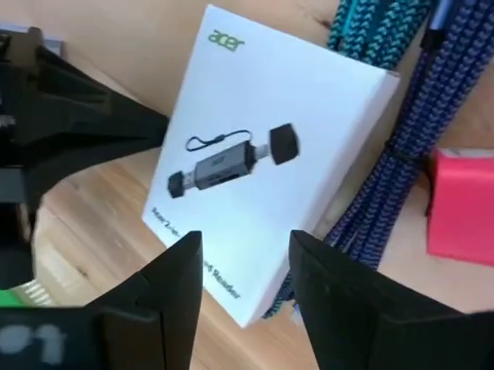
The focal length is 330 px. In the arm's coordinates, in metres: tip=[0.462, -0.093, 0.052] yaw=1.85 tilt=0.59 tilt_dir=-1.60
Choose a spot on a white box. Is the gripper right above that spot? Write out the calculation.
White box: at (268, 81)
Going straight down, the gripper lands at: (278, 227)
Offset right in the image: about -0.007 m
Offset up in the image: about 0.056 m
Image right, in the arm's axes = (cos(yaw), sin(yaw)) = (cos(1.85), sin(1.85)) = (-0.276, 0.961)
Image up, in the arm's axes = (-sin(yaw), cos(yaw)) = (-0.961, -0.276)
Move = offset right * image right + offset up * image up = -0.007 * (-0.276, 0.961) + 0.056 * (-0.961, -0.276) = (-0.052, -0.022) m
Target = tip + move = (0.462, -0.093) + (-0.052, -0.022) = (0.410, -0.115) m
Length of the move = sqrt((-0.052)^2 + (-0.022)^2) = 0.056 m
Lined up (within 0.02 m)? 0.056 >= 0.02, so no
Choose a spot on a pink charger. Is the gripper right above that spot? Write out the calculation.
Pink charger: at (487, 220)
Going straight down, the gripper lands at: (278, 227)
Offset right in the image: about 0.063 m
Offset up in the image: about 0.012 m
Image right, in the arm's axes = (cos(yaw), sin(yaw)) = (cos(1.85), sin(1.85)) = (-0.276, 0.961)
Image up, in the arm's axes = (-sin(yaw), cos(yaw)) = (-0.961, -0.276)
Move = offset right * image right + offset up * image up = 0.063 * (-0.276, 0.961) + 0.012 * (-0.961, -0.276) = (-0.029, 0.057) m
Target = tip + move = (0.462, -0.093) + (-0.029, 0.057) = (0.433, -0.036) m
Length of the move = sqrt((-0.029)^2 + 0.057^2) = 0.064 m
Lined up (within 0.02 m)? 0.064 >= 0.02, so no
